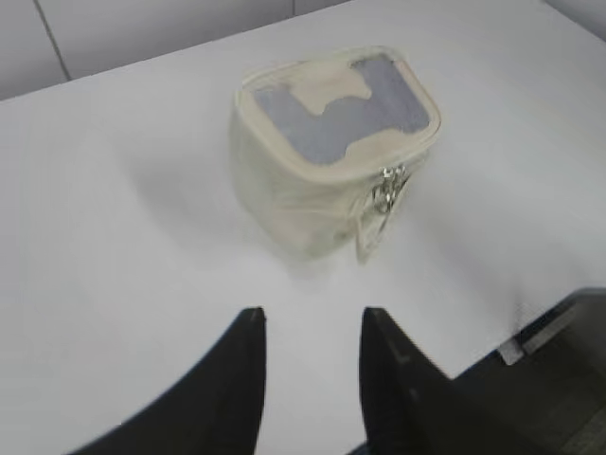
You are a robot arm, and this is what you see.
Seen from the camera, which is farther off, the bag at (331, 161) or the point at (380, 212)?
point at (380, 212)
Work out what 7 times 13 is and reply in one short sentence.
Seven times thirteen is 91.
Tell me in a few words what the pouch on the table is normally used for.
Holding small items
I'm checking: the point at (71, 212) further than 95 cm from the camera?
no
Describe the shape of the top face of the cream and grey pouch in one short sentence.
It is roughly a rectangle with rounded corners.
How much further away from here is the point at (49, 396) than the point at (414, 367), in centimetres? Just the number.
33.2
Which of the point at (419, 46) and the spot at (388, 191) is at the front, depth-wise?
spot at (388, 191)
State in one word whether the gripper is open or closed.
Open
